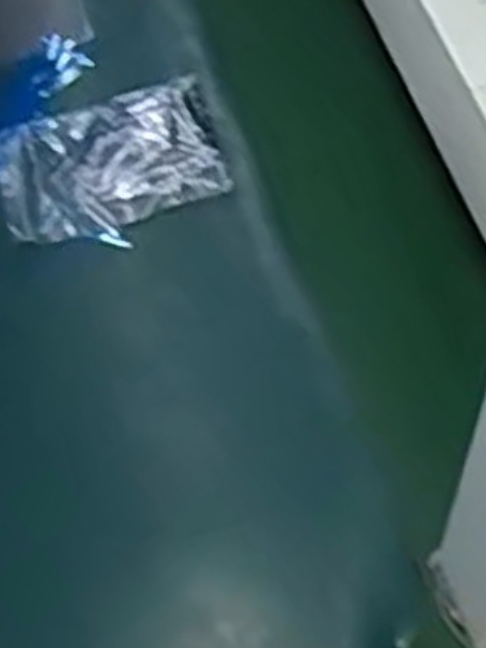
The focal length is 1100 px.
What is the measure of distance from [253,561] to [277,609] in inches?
1.63

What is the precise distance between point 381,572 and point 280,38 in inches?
17.14

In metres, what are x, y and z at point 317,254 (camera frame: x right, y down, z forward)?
(0.057, -0.054, 0.843)

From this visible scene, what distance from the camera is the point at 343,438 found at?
2.601 ft

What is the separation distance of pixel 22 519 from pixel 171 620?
148 millimetres

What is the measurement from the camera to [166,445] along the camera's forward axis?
0.835 metres

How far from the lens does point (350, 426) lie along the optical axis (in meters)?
0.794

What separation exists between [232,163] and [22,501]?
12.54 inches

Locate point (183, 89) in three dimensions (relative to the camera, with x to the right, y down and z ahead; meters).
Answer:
(-0.051, -0.202, 0.942)

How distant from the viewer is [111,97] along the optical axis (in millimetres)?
985

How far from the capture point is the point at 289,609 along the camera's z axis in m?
0.748

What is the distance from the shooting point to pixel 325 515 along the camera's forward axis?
773 millimetres

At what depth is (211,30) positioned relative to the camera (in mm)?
968

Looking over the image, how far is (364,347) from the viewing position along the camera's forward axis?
0.807 m

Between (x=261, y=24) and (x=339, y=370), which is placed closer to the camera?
(x=339, y=370)

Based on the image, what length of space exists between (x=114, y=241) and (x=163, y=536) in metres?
0.247

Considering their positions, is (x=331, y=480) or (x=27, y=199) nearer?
(x=331, y=480)

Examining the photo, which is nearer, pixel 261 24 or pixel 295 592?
pixel 295 592

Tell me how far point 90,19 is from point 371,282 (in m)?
0.405

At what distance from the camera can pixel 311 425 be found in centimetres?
80.7

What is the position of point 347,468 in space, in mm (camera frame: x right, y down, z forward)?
(73, 101, 781)
